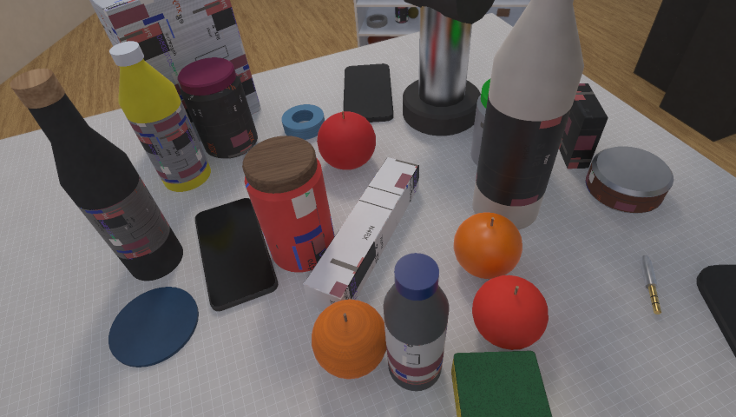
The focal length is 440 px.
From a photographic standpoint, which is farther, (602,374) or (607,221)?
(607,221)

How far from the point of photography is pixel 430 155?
599 millimetres

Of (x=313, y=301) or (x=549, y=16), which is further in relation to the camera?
(x=313, y=301)

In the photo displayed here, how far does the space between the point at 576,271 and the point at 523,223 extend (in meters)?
0.07

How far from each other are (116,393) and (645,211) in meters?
0.57

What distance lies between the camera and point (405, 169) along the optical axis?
1.727ft

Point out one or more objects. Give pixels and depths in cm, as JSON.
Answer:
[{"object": "box", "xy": [363, 235], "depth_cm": 46.2}, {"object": "phone", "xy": [234, 254], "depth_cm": 49.4}, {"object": "bottle", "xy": [101, 181], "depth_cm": 38.9}]

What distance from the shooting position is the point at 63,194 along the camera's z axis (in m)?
0.60

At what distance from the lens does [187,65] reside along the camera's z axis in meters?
0.57

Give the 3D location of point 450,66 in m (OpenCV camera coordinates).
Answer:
(0.106, -0.182, 0.569)

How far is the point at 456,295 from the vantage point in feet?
1.47

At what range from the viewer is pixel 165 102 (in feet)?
1.64

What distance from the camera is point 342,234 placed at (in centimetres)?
46.5

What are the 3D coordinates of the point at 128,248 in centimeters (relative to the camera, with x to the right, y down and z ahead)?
(-24.1, 4.1, 44.7)

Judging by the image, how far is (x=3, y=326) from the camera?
461mm

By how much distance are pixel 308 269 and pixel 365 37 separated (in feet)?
7.01

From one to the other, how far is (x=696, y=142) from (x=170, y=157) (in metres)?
2.17

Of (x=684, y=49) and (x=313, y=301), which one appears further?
(x=684, y=49)
